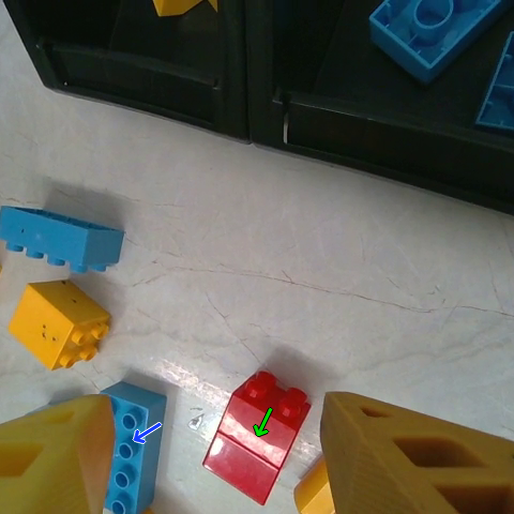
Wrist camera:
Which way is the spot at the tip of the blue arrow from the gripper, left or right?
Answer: The answer is left.
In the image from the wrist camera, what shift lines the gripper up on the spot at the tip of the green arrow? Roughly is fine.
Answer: Jog 2 centimeters right and 7 centimeters down.
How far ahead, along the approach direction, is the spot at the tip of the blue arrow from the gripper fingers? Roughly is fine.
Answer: 9 centimeters forward.
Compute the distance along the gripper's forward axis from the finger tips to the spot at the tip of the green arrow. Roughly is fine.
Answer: Still 6 centimeters.
